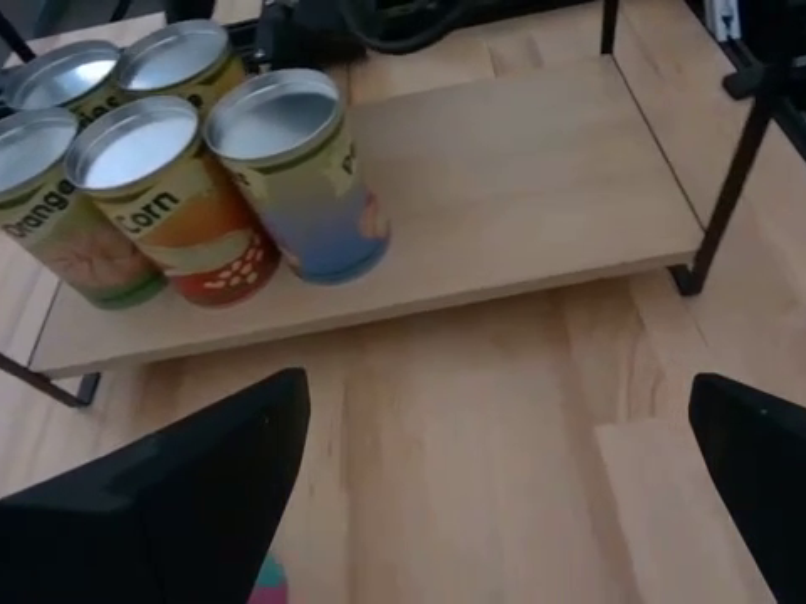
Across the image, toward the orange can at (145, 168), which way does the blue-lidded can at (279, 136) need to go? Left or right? left
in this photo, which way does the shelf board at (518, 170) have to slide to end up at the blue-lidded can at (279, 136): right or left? left
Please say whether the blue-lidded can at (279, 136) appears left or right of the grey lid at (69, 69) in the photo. right
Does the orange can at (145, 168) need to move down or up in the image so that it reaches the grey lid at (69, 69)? up
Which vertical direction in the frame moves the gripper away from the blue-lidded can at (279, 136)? down
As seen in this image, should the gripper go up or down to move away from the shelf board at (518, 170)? down
